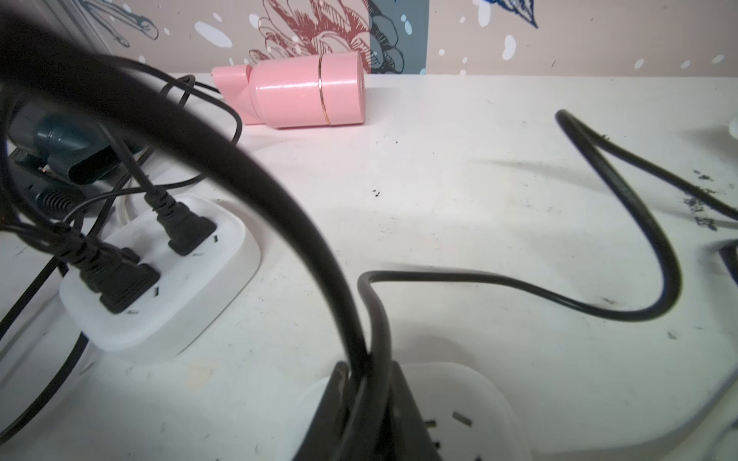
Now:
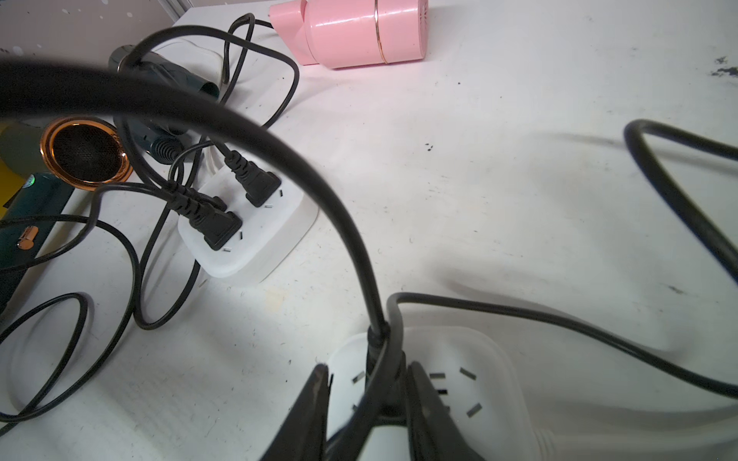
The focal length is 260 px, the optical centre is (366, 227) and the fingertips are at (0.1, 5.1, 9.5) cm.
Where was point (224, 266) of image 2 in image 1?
[127, 333]
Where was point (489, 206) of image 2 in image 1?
[440, 241]
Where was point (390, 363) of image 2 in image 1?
[378, 393]
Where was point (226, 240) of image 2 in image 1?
[134, 299]
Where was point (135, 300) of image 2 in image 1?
out of view
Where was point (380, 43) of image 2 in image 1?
[324, 105]
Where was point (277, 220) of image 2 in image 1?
[209, 269]
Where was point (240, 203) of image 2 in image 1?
[160, 253]
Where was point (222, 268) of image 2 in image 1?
[123, 337]
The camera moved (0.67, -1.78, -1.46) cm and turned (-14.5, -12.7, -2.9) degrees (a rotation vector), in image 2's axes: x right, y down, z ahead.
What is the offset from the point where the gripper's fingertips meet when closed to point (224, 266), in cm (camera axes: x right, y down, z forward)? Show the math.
In image 1: (127, 333)
Lens distortion: small, but non-square pixels can throw off triangulation
Estimated depth ≈ 18.3 cm
Right of the camera ≈ -10.0 cm
Down from the camera ≈ 2.5 cm
Offset = (right, down, depth) - fingertips = (-10.0, 2.5, 18.3) - (0.1, 5.1, 9.5) = (-10.1, -2.6, 8.8) cm
If I closed now, would that point be between the fingertips? no
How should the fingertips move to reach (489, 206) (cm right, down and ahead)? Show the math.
In image 1: (440, 241)
Lens distortion: small
Corrected for the turn = (440, 241) rotated by (14.5, 12.7, 2.9) degrees = (511, 178)
Parallax in y = 178 - 206 = -28 px
Pixels from centre = 178 - 227 = -49 px
Depth = (focal length · move down - pixels from centre · move ahead) / parallax = (260 · (-1.78) - (-49) · (-1.46)) / (-28) = (-462.8 - 71.54) / (-28) = -534.34 / (-28) = 19.1 cm
Right of the camera = (x - centre x) · depth / focal length = (489 - 366) · 19.1 / 260 = 9.0 cm
Down from the camera = (y - centre y) · depth / focal length = (206 - 227) · 19.1 / 260 = -1.5 cm
Offset = (right, down, depth) - fingertips = (9.0, -1.5, 19.1) - (0.1, 5.1, 9.5) = (8.9, -6.6, 9.6) cm
If I closed now, would that point be between the fingertips? no
